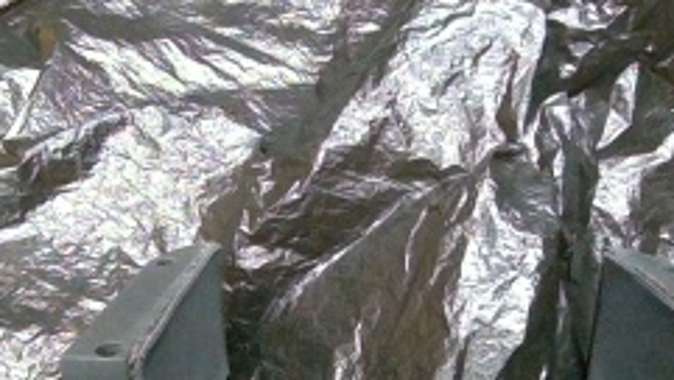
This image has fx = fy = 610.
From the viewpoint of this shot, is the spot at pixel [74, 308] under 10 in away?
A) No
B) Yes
B
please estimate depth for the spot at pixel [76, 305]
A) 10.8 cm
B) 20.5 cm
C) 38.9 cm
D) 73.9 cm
A
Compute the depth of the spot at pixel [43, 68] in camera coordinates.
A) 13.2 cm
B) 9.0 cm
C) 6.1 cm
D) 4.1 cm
A
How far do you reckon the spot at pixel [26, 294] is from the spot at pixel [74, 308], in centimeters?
1.1 cm.
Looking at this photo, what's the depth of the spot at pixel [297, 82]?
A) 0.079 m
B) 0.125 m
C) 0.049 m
B
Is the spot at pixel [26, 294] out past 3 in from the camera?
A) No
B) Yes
B
